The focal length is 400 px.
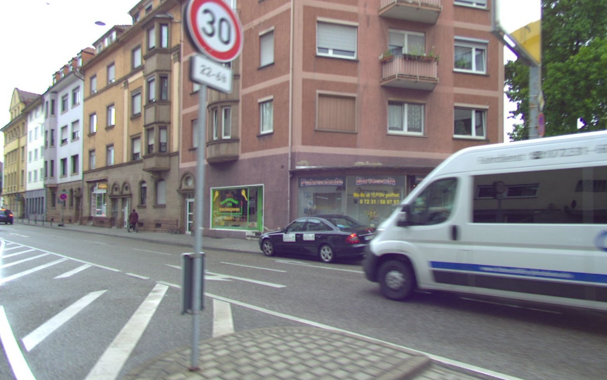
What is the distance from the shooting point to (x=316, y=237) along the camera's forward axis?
12.4 m

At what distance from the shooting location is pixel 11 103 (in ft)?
202

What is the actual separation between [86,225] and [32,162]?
2207cm

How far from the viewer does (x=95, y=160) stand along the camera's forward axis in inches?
1394

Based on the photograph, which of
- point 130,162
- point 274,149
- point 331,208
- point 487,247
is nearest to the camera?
point 487,247

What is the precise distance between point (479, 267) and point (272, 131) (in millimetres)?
14414

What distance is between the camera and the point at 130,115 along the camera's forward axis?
30.5m

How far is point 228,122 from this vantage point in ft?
69.7

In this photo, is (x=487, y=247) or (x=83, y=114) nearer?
(x=487, y=247)

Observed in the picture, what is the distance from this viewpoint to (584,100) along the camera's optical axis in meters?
18.3

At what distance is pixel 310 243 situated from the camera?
41.3ft

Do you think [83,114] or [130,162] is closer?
[130,162]

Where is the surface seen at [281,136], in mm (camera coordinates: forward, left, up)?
(18206, 1013, 2380)

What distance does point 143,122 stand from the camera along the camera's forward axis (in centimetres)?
2865

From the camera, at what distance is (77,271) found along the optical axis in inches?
393

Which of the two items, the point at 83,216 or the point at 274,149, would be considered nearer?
the point at 274,149

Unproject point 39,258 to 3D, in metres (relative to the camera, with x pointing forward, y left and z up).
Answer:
(12.98, 8.55, -2.16)

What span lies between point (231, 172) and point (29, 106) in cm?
5005

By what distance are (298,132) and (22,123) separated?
54.7 meters

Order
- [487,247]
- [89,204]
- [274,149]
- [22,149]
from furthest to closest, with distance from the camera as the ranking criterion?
1. [22,149]
2. [89,204]
3. [274,149]
4. [487,247]

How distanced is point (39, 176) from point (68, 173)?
1141 centimetres

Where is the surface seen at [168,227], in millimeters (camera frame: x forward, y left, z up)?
(25334, 8537, -2301)

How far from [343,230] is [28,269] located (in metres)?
8.45
